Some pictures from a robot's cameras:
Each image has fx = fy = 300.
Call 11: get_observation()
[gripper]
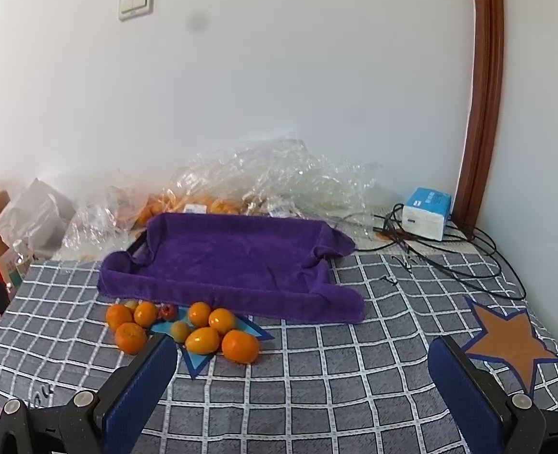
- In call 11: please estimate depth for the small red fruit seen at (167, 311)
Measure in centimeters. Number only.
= 36.4
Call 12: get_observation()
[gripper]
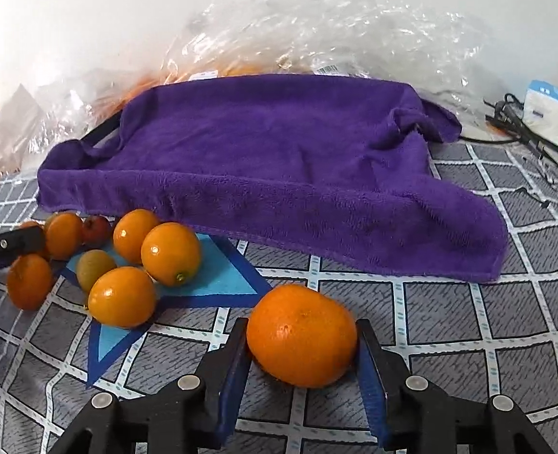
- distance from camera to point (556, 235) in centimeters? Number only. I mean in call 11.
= 34.9
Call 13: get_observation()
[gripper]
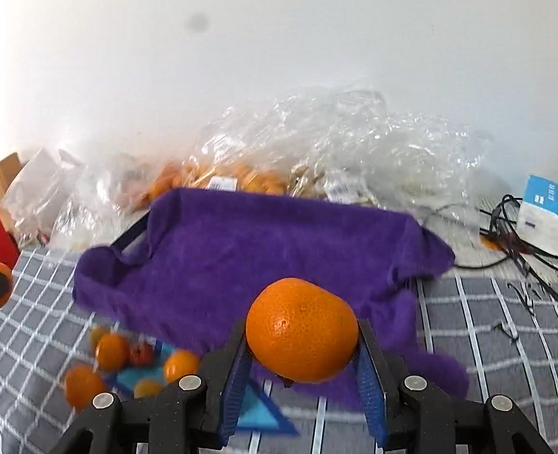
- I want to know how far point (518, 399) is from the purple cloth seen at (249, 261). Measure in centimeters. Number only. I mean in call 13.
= 29.0
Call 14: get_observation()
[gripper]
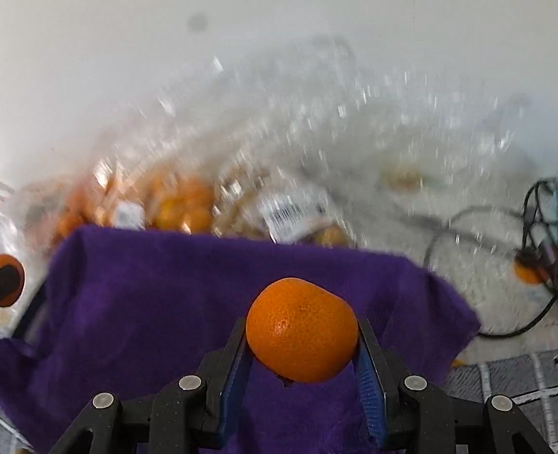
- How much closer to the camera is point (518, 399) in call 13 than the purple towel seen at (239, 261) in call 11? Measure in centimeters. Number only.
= 33.9
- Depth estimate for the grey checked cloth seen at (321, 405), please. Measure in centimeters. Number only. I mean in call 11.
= 25.6
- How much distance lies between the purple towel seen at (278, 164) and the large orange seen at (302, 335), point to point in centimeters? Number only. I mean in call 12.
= 14.7
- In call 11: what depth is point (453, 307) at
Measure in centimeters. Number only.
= 36.3
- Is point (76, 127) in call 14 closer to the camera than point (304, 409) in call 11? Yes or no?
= No.
